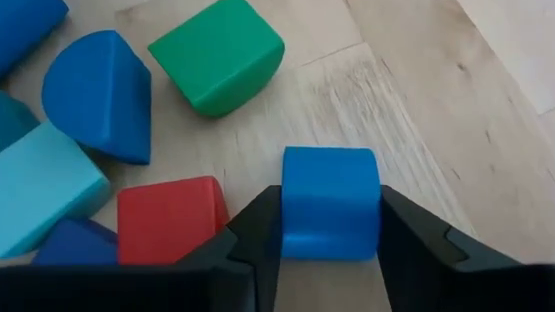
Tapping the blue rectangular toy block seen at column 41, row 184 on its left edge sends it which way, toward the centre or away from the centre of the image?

Toward the centre

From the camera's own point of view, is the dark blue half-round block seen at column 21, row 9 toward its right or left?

Left

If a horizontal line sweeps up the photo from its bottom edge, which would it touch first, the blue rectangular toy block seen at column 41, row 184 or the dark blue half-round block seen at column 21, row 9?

The blue rectangular toy block

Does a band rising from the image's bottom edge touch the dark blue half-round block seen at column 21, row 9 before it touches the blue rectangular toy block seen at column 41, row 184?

No

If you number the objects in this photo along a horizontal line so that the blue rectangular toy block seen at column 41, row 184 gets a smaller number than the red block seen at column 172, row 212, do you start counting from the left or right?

Left

